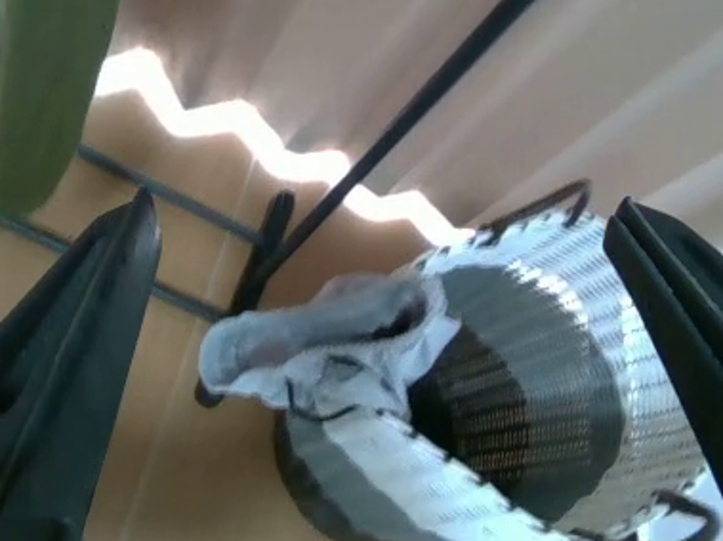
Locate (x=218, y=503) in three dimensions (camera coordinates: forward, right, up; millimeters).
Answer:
(812, -187, -305)

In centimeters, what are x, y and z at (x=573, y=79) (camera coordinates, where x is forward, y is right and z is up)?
(94.4, 32.5, 29.4)

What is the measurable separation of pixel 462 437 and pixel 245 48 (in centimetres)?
71.2

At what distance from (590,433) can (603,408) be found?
0.127ft

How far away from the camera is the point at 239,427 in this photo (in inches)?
33.71

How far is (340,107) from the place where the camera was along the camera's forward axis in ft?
3.351

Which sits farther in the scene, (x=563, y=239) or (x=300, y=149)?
(x=300, y=149)

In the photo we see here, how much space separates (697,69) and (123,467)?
960 mm

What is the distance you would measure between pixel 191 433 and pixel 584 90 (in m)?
0.772

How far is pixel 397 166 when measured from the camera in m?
1.161

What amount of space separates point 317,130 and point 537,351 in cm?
51.6

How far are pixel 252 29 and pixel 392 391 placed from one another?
61.3 centimetres

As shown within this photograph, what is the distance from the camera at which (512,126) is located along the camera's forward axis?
1.048 meters

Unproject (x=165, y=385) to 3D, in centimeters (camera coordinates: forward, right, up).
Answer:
(81.5, -26.0, -15.2)

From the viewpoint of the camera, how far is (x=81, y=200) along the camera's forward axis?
2.719 ft

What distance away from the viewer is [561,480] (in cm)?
83.7

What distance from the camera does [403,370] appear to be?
51.6 cm

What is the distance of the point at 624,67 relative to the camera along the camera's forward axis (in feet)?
2.985

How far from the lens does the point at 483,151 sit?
3.633ft
